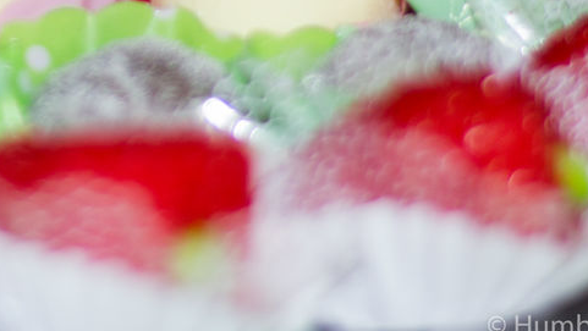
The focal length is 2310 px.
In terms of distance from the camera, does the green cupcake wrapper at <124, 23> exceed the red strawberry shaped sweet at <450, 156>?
yes
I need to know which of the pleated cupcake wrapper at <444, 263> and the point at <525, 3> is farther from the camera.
That would be the point at <525, 3>.
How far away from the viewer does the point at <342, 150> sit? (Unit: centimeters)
Roughly 27.3 cm from the viewpoint.
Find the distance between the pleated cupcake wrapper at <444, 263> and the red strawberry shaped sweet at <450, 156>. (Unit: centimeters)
Roughly 1.2 cm in a straight line.
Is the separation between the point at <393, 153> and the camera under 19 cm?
no
